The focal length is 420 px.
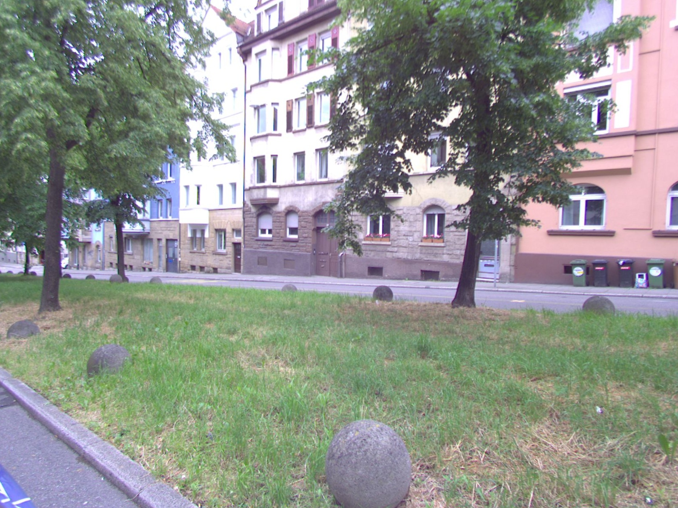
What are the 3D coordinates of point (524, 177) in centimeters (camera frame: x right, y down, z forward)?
(264, -105, 616)

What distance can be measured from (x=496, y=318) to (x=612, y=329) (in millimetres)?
1618

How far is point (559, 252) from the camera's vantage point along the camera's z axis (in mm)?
16276

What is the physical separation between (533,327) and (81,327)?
24.7 ft

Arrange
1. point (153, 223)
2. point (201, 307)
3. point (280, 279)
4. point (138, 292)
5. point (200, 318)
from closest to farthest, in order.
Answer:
point (200, 318), point (201, 307), point (138, 292), point (280, 279), point (153, 223)

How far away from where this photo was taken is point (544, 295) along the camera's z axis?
1320 centimetres

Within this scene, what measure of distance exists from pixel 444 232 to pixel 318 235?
23.4 ft

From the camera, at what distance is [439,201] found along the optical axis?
1934 centimetres

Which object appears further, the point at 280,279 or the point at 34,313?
the point at 280,279

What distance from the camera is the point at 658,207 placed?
14359 mm

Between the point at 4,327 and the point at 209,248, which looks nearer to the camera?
the point at 4,327

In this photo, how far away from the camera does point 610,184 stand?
1516 centimetres

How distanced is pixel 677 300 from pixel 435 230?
1004 centimetres

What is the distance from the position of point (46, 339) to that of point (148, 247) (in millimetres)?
34222

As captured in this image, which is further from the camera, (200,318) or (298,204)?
(298,204)

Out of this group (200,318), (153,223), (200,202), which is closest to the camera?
(200,318)

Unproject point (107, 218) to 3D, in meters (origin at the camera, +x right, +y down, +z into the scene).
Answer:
(-9.62, -1.44, 17.24)

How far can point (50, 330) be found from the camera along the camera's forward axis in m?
7.77

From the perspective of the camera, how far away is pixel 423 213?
2003cm

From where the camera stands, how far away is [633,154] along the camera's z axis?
48.1ft

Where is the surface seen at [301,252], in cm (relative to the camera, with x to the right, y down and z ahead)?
(-224, -8, 2507)

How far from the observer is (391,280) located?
20.8 metres

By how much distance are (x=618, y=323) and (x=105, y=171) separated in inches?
412
